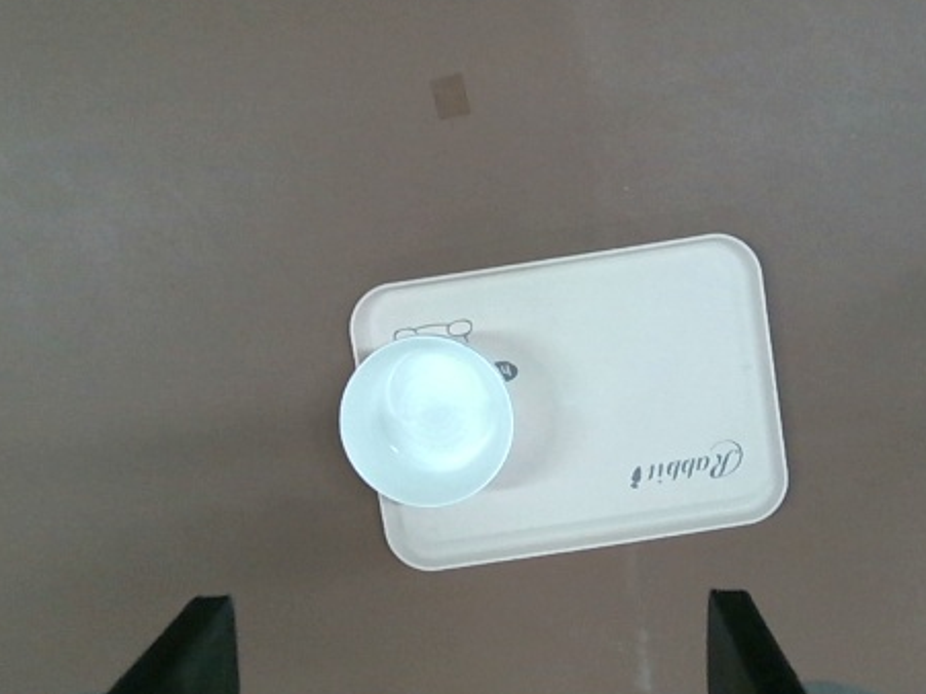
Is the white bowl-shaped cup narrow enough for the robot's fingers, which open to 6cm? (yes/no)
no
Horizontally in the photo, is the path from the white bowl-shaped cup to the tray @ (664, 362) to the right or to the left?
right
